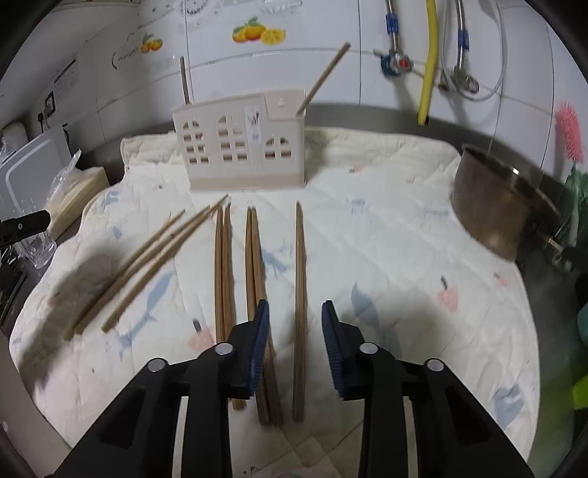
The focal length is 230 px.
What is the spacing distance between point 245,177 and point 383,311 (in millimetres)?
258

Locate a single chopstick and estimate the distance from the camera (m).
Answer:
(300, 294), 0.183 m

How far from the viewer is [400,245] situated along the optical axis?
0.224 meters

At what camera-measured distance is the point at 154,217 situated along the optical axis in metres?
0.293

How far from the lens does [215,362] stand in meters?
0.070

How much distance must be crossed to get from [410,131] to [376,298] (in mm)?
342

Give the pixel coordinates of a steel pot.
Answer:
(496, 206)

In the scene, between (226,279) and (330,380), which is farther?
(226,279)

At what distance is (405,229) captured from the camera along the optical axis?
0.800ft

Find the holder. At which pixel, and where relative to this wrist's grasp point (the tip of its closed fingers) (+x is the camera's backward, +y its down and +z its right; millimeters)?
[241, 143], offset (-151, -182, -72)

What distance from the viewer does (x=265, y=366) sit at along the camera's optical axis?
136mm

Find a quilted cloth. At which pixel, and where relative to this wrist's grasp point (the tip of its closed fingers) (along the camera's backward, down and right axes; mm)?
(386,228), offset (-118, -62, 107)

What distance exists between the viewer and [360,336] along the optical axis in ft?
0.296

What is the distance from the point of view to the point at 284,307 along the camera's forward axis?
177 mm

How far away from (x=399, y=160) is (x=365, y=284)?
0.287m

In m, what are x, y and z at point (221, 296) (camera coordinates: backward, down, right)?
(-0.183, 0.039, -0.061)

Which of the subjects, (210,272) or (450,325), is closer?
(450,325)

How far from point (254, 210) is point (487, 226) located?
29.7cm

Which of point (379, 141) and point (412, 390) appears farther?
point (379, 141)

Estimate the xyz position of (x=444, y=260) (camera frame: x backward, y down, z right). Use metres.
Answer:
(-0.203, 0.011, 0.162)

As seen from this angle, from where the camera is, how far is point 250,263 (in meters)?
0.210
